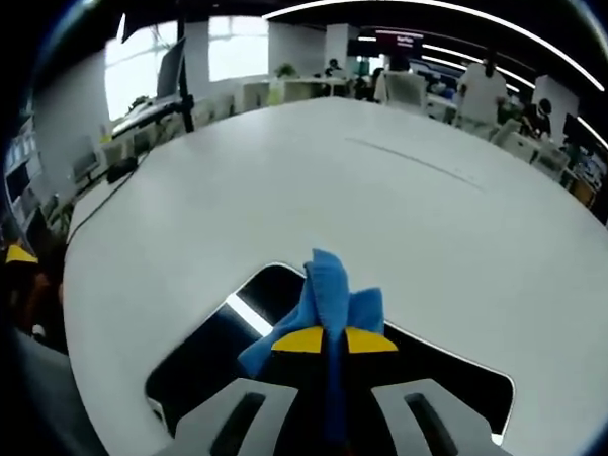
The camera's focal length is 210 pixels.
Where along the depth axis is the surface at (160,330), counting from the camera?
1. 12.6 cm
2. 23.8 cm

1

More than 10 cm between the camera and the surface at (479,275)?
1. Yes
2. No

1

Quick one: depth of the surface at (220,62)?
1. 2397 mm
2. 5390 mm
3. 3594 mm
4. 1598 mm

3

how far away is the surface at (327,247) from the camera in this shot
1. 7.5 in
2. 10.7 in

1

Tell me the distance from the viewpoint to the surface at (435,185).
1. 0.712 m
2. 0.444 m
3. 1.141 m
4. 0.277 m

4

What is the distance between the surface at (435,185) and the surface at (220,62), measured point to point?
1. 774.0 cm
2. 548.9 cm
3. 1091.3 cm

2

